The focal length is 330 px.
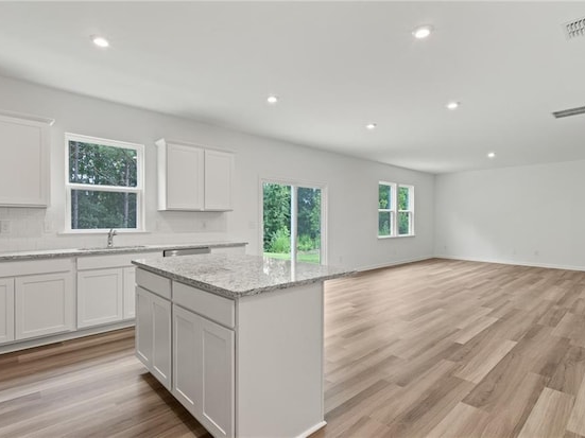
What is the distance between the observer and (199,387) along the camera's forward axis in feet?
6.07

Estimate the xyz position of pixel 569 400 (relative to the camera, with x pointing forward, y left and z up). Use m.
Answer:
(2.21, -1.86, -1.22)

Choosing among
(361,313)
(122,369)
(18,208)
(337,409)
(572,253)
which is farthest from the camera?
(572,253)

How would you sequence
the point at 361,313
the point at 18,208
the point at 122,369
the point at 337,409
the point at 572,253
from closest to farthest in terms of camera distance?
the point at 337,409 → the point at 122,369 → the point at 18,208 → the point at 361,313 → the point at 572,253

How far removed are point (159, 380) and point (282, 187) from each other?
4.20 metres

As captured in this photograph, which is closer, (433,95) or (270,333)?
(270,333)

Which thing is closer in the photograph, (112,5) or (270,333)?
(270,333)

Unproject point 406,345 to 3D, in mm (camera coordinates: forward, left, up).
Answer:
(3158, -1090, -1212)

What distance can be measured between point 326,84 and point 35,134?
9.63 feet

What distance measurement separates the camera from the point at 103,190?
13.1 feet

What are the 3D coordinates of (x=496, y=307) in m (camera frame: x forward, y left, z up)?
(4.47, -2.77, -1.20)

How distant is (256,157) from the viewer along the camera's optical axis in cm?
548

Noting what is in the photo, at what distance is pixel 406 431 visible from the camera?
6.25ft

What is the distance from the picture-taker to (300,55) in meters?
2.80

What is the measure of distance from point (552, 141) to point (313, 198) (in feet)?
14.3

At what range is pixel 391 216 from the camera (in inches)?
340

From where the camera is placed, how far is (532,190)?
822cm

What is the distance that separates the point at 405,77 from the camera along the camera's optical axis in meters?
3.22

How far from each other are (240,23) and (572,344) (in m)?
4.11

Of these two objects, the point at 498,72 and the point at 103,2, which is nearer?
the point at 103,2

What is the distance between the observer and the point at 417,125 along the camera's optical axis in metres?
4.88

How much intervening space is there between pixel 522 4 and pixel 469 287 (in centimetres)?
469

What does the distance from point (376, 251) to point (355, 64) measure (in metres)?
5.60
